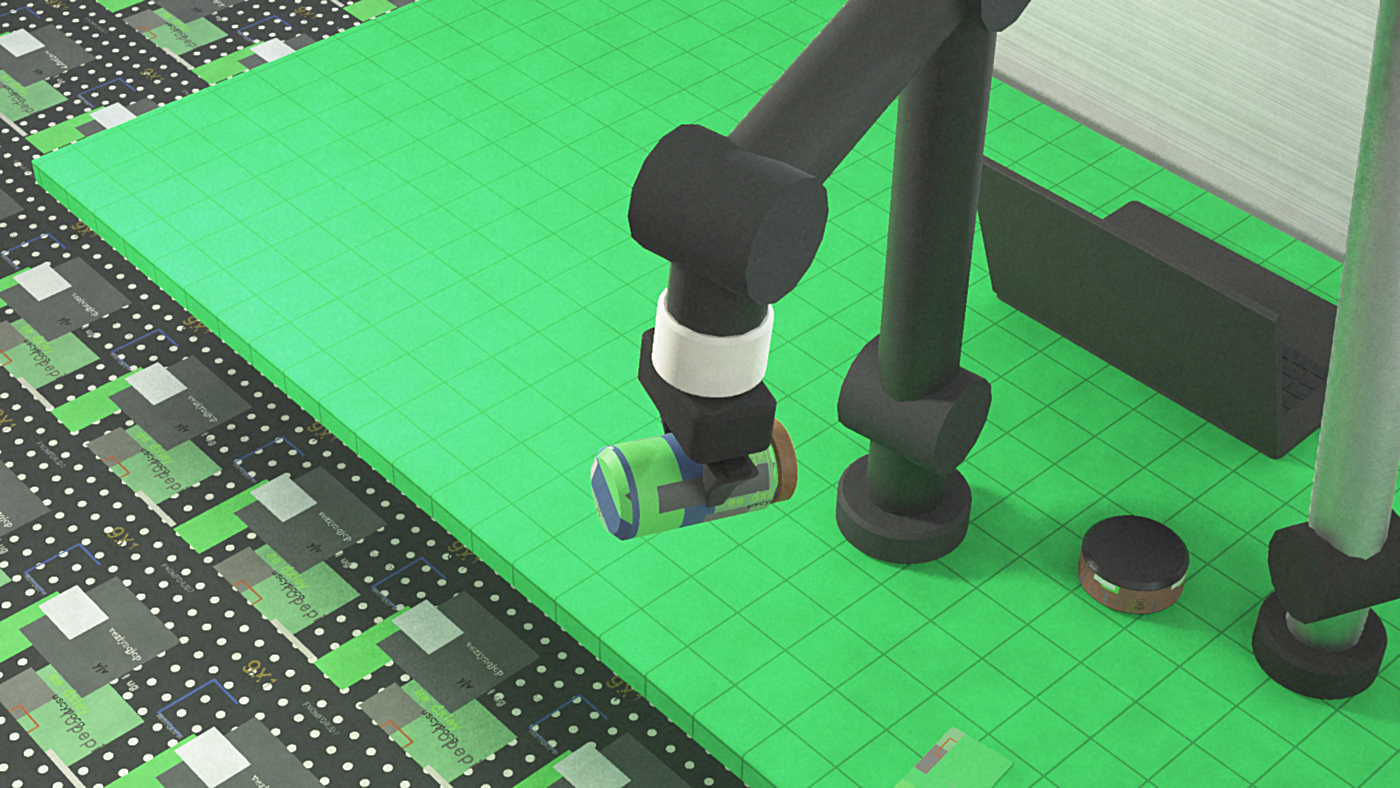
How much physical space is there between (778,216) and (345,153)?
99.9cm

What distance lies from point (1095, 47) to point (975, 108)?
807 mm

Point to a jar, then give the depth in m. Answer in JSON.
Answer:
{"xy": [675, 485], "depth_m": 1.396}

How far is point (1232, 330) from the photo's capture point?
172.8 cm

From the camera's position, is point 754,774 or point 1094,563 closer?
point 754,774

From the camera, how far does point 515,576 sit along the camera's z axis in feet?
5.675

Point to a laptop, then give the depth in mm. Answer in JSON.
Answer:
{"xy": [1163, 308], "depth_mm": 1784}

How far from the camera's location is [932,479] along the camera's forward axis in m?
1.702

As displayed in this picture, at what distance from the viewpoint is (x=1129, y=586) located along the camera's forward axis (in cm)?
167.0

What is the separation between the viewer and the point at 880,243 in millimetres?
2062

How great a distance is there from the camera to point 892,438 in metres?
1.660

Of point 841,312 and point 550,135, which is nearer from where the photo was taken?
point 841,312

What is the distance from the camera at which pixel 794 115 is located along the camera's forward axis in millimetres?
1303

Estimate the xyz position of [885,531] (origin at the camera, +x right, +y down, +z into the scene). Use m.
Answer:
(0.148, 0.110, 1.709)

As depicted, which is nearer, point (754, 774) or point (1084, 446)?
point (754, 774)

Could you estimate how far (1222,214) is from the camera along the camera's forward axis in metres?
2.109

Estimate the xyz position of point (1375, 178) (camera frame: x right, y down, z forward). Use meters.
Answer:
(0.445, -0.142, 1.409)

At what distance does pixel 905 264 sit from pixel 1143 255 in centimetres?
28.1

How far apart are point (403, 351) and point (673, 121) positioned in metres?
0.451
